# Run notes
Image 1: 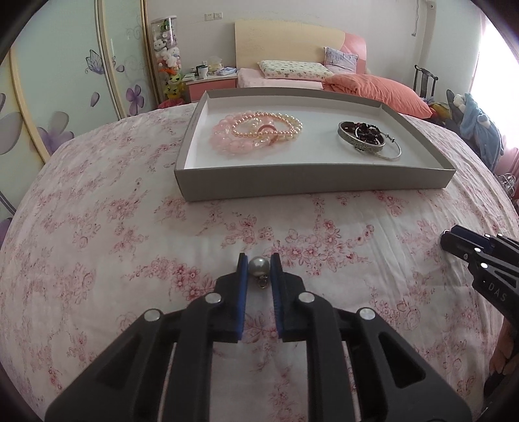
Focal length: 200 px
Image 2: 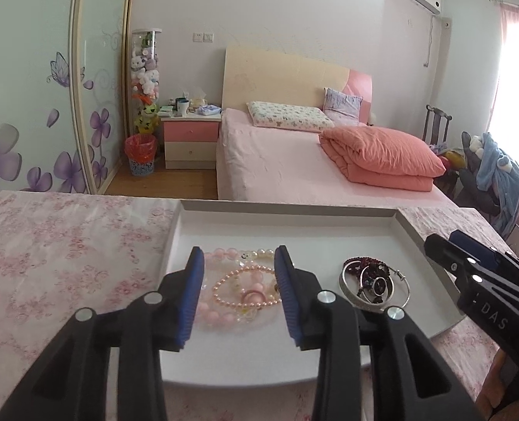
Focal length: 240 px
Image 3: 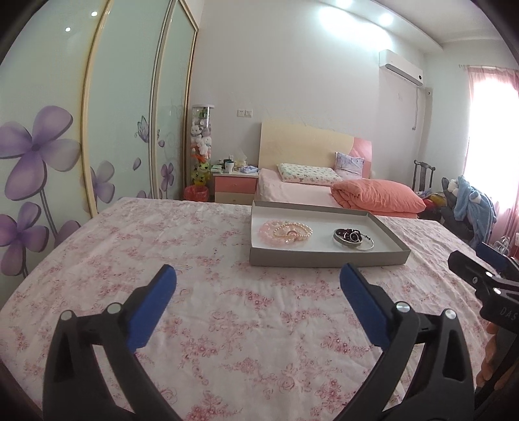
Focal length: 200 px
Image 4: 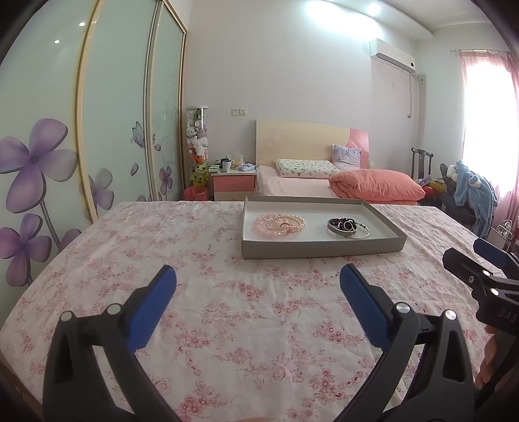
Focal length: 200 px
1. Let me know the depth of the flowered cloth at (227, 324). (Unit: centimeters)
19.9 cm.
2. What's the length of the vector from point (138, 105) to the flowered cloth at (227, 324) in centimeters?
151.9 cm.
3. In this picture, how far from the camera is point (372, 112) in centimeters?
214.5 cm.
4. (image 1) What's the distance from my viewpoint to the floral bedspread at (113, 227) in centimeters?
14.3 cm.
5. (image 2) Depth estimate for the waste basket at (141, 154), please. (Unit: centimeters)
160.1 cm.
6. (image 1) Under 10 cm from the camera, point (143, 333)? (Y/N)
Y.
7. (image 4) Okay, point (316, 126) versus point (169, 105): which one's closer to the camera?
Point (169, 105).
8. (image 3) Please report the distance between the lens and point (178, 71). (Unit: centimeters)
152.2 cm.
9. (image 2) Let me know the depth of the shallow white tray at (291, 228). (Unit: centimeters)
30.6 cm.
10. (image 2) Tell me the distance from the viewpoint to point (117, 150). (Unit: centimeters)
168.0 cm.
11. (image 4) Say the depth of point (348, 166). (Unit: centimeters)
212.2 cm.
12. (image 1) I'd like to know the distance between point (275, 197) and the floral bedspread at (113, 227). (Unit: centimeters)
14.7 cm.
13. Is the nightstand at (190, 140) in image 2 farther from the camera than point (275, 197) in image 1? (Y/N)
Y.
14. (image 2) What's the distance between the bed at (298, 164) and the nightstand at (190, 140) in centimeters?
95.5 cm.
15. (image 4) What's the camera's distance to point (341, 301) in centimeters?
23.1 cm.
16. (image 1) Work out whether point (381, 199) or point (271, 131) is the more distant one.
Point (271, 131).
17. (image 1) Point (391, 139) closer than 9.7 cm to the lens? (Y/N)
N.
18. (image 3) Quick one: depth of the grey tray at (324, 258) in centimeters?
30.4 cm.
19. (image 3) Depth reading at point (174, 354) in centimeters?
15.2 cm.
